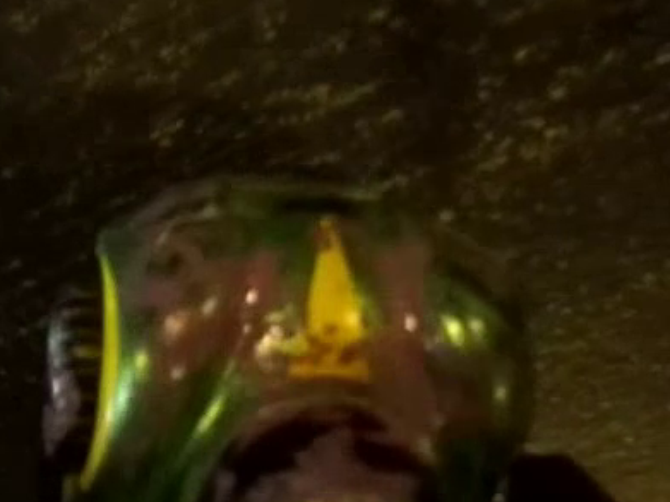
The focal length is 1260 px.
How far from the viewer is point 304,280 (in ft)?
0.48

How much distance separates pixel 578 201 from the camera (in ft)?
0.69

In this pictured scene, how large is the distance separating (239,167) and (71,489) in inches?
2.69

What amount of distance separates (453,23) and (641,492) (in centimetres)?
8.2

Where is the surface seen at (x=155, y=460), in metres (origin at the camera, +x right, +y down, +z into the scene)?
(-0.020, 0.024, 0.142)

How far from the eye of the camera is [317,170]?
0.20 m

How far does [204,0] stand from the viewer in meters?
0.20

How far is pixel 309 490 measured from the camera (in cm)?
14.0

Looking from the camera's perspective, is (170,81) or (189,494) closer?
(189,494)

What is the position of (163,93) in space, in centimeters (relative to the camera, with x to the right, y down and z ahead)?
(-2.6, -2.4, 19.5)

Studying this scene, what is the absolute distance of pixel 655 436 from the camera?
21.8 cm

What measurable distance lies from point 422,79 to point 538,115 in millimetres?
19

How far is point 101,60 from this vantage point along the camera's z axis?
19.2cm

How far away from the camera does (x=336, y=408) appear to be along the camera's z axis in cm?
14.4

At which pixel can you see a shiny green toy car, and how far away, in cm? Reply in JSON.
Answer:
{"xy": [314, 439], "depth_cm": 14.3}

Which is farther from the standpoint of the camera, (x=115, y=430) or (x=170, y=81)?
(x=170, y=81)

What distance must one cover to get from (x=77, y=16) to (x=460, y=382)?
0.277 ft
